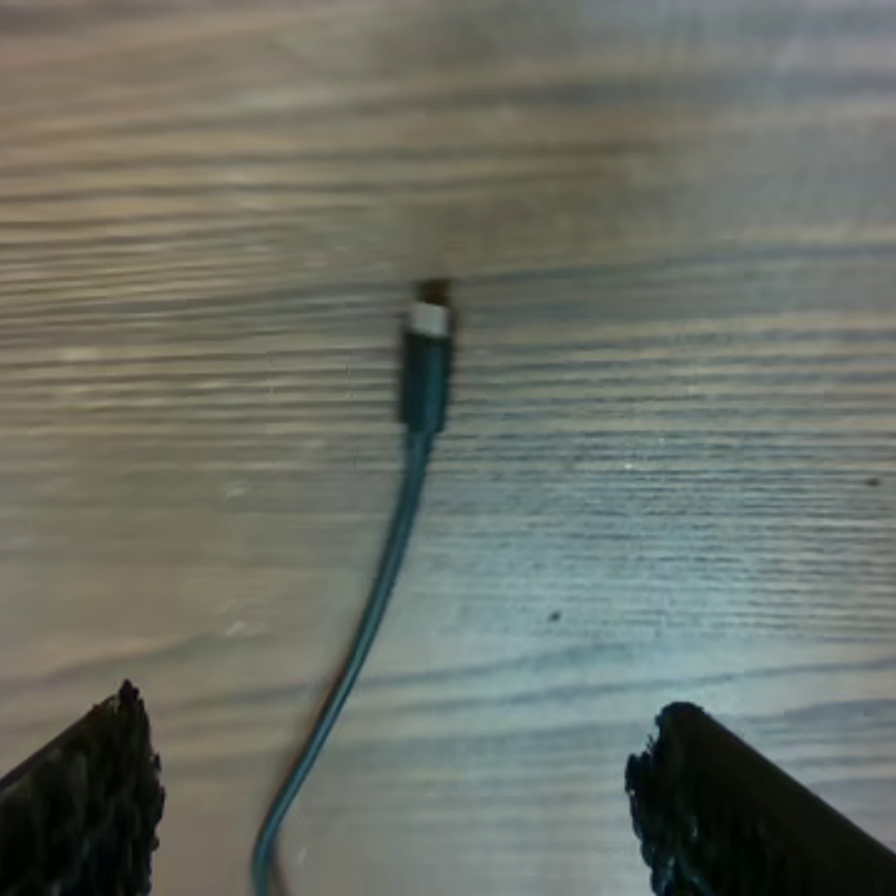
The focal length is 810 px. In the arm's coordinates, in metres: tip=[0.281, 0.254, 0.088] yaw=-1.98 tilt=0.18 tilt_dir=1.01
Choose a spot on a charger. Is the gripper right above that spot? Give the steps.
Charger: pixel (424, 382)
Going straight down, the gripper lands at: (495, 437)
Gap right in the picture ≈ -0.016 m
Gap up in the picture ≈ 0.014 m
Picture right, in the arm's axes = (cos(yaw), sin(yaw)) = (cos(-1.98), sin(-1.98)) = (-0.398, -0.917)
Picture up, in the arm's axes = (-sin(yaw), cos(yaw)) = (0.917, -0.398)
Move = gap right * picture right + gap up * picture up = -0.016 * (-0.398, -0.917) + 0.014 * (0.917, -0.398) = (0.019, 0.009) m
New position = tip + move = (0.281, 0.254) + (0.019, 0.009) = (0.300, 0.263) m
Distance to move = sqrt(0.019^2 + 0.009^2) = 0.021 m
Lined up (within 0.02 m)? 0.021 >= 0.02, so no
